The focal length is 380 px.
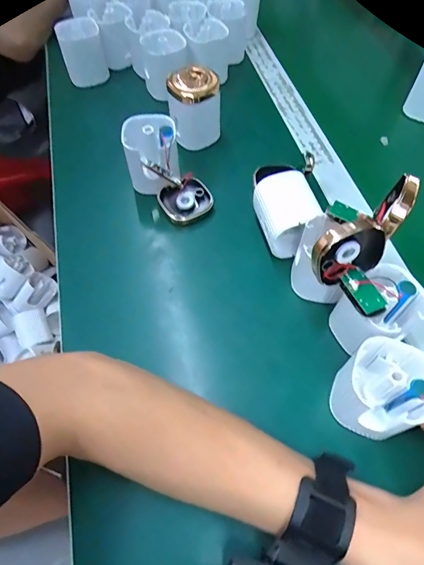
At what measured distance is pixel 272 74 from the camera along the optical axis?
557mm

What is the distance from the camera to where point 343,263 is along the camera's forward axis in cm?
28.6

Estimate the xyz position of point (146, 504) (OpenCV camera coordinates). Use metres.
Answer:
(-0.047, 0.159, 0.272)

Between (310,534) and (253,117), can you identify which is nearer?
(310,534)

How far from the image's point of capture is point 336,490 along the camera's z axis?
23.4 cm

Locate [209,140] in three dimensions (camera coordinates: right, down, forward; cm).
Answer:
(-0.3, -17.2, 46.1)

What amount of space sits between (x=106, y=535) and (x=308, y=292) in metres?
0.248

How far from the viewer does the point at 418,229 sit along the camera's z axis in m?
0.452

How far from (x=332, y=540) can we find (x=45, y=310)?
0.635m

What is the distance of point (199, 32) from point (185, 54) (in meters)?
0.035

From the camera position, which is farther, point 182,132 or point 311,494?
point 182,132

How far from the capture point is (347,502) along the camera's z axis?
229 mm

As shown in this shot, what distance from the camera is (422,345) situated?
13.00 inches

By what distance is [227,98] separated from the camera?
519mm

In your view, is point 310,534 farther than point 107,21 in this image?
No

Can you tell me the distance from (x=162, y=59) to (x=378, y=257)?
0.370m

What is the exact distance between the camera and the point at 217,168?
1.562ft

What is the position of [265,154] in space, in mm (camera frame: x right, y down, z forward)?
(66, -160, 476)

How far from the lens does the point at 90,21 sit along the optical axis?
0.500m

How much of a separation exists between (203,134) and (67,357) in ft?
0.995

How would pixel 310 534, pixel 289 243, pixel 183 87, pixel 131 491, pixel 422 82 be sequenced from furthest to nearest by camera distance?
pixel 422 82 → pixel 183 87 → pixel 289 243 → pixel 131 491 → pixel 310 534

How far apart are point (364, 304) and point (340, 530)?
0.142m

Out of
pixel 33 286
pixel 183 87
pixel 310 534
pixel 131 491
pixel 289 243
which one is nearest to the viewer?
pixel 310 534
